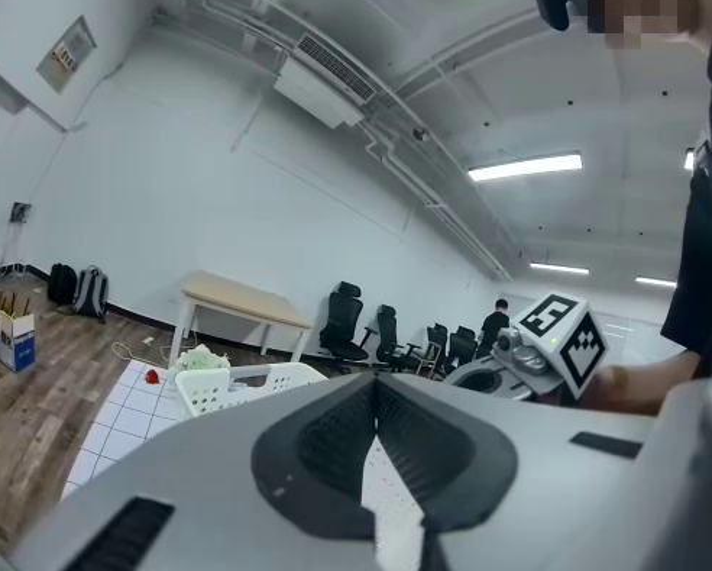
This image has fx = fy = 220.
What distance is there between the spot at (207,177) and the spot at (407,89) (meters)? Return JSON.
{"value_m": 2.45}
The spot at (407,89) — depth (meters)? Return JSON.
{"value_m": 1.95}
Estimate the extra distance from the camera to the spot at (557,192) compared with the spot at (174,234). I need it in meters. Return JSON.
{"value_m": 0.70}
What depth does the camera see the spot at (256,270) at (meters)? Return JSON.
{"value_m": 2.37}
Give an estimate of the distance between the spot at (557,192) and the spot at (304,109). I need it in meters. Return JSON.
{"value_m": 3.98}
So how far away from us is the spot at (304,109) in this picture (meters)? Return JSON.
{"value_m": 2.21}
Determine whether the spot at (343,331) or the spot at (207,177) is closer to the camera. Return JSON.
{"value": "spot at (207,177)"}
